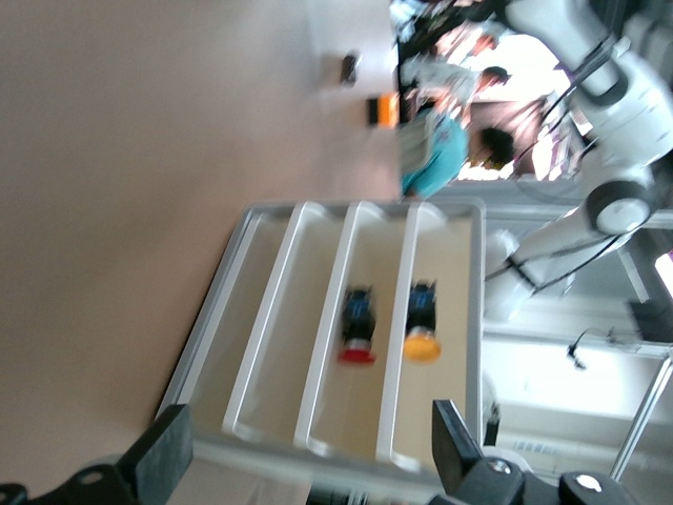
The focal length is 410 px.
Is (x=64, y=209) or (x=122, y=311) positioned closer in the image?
(x=64, y=209)

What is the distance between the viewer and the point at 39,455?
11.05 inches

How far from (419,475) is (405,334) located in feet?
0.406

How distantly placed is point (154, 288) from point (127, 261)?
41 mm

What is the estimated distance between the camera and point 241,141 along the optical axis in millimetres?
512

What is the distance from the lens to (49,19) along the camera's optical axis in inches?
10.87

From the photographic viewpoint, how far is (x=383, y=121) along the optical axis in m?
1.118

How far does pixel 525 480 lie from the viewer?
0.102m

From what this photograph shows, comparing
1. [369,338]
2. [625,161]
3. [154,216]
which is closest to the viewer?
[154,216]

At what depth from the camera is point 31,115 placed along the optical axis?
0.266 m

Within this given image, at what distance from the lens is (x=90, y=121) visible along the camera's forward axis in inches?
12.12

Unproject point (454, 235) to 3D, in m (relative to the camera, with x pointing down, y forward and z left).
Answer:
(-0.025, 0.457, -0.129)

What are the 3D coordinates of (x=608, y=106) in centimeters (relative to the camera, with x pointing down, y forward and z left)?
(-23.6, 63.3, -42.1)

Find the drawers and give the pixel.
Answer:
[315, 316]

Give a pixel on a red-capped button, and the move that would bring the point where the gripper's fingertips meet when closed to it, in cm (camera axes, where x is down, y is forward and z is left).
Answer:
(358, 331), offset (1.5, 25.9, -2.9)

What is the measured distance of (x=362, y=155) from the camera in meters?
1.088

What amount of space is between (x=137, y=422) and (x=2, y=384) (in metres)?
0.131

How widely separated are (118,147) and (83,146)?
1.28 inches

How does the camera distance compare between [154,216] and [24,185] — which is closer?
[24,185]
